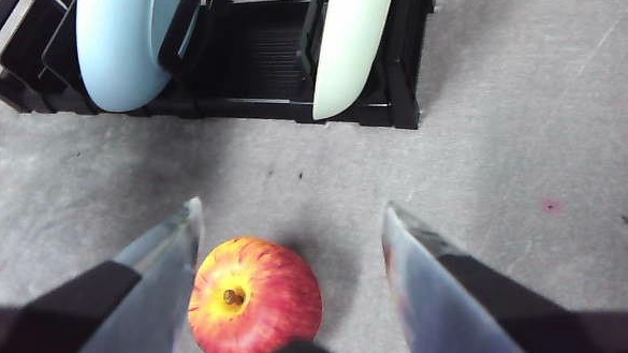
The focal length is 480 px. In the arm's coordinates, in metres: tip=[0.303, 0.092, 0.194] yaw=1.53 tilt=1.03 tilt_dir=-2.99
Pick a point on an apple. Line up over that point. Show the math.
Apple: pixel (254, 303)
Going straight down, the gripper lands at: (387, 352)
Error right in the image ≈ -0.057 m
Error up in the image ≈ 0.014 m
Image right, in the arm's axes = (cos(yaw), sin(yaw)) = (cos(1.53), sin(1.53)) = (0.041, 0.999)
Image up, in the arm's axes = (-sin(yaw), cos(yaw)) = (-0.999, 0.041)
Move = error right * image right + error up * image up = -0.057 * (0.041, 0.999) + 0.014 * (-0.999, 0.041) = (-0.016, -0.056) m
Target = tip + move = (0.303, 0.092) + (-0.016, -0.056) = (0.287, 0.036) m
Length of the move = sqrt((-0.016)^2 + (-0.056)^2) = 0.058 m
Lined up to begin with (within 0.02 m)? 0.058 >= 0.02, so no
